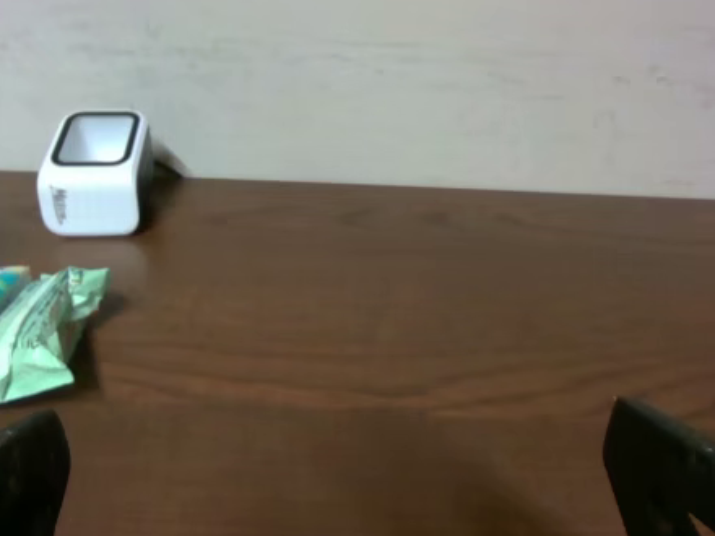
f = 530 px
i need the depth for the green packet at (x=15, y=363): Maybe 29.8 centimetres.
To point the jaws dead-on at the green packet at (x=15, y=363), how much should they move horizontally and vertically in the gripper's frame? Shift 17.8 centimetres to the left and 10.4 centimetres down.
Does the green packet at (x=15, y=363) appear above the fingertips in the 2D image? Yes.
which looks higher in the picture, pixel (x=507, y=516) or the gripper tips The gripper tips are higher in the picture.
